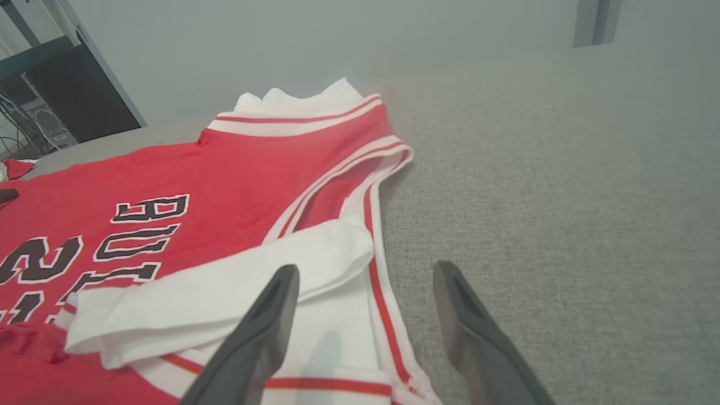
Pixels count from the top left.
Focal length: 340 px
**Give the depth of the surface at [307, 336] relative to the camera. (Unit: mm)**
116

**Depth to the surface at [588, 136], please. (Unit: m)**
0.186

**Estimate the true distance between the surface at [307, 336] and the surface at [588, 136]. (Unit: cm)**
18.1

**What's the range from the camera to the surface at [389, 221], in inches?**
6.5

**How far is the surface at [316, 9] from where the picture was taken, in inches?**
25.1

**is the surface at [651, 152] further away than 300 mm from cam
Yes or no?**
no

